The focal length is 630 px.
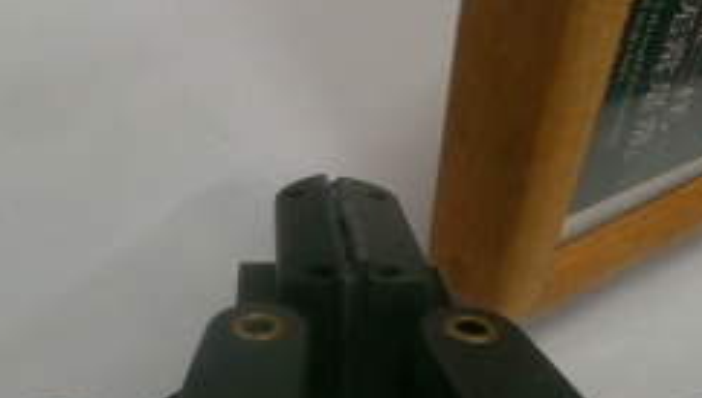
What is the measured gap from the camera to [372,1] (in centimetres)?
17.7

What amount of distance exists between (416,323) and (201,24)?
107 mm

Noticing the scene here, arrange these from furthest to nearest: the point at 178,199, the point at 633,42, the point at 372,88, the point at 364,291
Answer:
the point at 372,88
the point at 178,199
the point at 633,42
the point at 364,291

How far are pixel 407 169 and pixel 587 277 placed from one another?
0.046 m

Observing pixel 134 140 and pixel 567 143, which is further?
pixel 134 140

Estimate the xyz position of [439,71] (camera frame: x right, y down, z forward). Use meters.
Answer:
(0.022, -0.033, 0.169)

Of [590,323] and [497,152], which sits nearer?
[497,152]

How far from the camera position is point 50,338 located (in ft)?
0.343

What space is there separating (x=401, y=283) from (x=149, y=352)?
5.5cm

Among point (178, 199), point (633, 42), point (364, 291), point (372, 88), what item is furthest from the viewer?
point (372, 88)

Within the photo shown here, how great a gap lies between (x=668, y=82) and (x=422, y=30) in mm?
74

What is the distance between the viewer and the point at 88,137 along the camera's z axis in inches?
5.10

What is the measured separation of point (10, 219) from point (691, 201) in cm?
13.8

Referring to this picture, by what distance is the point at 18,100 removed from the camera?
130 mm

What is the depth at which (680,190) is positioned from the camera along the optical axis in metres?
0.137

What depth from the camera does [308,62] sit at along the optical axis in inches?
6.24

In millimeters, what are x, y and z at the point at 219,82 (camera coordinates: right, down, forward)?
(-31, -27, 148)

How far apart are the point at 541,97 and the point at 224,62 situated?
0.086 metres

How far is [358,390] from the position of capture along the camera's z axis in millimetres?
80

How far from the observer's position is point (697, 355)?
0.141m

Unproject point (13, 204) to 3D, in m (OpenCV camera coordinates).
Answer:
(-0.066, 0.001, 0.116)

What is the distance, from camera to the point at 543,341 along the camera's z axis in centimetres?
13.2

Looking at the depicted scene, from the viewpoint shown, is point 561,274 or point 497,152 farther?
point 561,274
